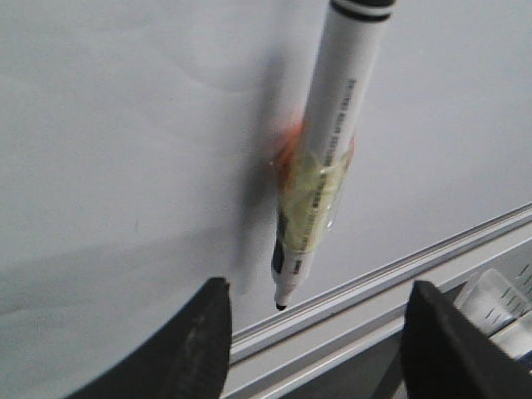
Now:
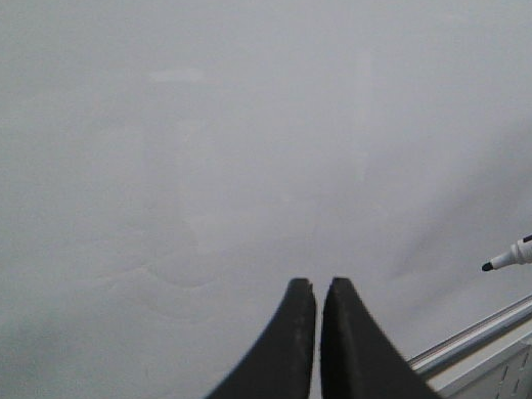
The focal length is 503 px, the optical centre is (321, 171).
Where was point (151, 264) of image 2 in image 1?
[152, 32]
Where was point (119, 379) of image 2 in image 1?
[89, 233]
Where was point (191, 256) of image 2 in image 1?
[230, 31]
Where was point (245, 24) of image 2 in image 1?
out of view
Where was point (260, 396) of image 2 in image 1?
on the gripper
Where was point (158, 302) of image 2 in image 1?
[161, 111]
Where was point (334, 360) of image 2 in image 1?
on the gripper
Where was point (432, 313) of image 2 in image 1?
[519, 176]
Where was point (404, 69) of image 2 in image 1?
out of view
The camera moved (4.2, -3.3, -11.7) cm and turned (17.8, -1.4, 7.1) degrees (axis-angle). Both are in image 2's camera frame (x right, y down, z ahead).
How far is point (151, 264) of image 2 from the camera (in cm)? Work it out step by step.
Same point in image 1: (152, 32)
Lens distortion: small
Corrected for the turn = (152, 32) rotated by (-17.8, 1.4, -7.1) degrees = (165, 212)
Parallax in y = 212 - 264 = -52 px
Pixels from centre = 212 - 171 = 41 px
Depth = (focal length * move down - pixels from centre * move ahead) / parallax = (503 * (-3.3) - 41 * (-11.7)) / (-52) = (-1659.9 - (-479.7)) / (-52) = -1180.2 / (-52) = 22.7 cm
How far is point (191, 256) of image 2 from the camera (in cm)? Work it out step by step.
Same point in image 1: (230, 31)
Lens distortion: small
Corrected for the turn = (230, 31) rotated by (-17.8, 1.4, -7.1) degrees = (239, 202)
Parallax in y = 202 - 256 = -54 px
Pixels from centre = 202 - 171 = 31 px
Depth = (focal length * move down - pixels from centre * move ahead) / parallax = (503 * (-3.3) - 31 * (-11.7)) / (-54) = (-1659.9 - (-362.7)) / (-54) = -1297.2 / (-54) = 24.0 cm
